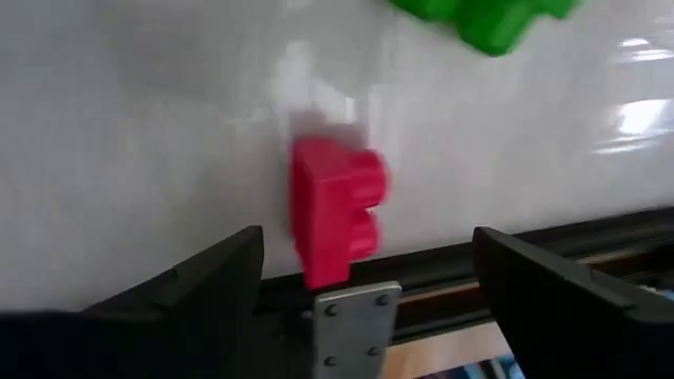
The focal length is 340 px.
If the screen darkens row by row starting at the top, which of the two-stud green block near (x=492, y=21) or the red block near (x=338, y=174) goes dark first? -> The two-stud green block.
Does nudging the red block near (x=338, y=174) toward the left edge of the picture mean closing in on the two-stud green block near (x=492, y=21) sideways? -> No.
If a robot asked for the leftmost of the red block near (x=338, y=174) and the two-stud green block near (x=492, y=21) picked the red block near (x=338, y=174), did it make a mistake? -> No.
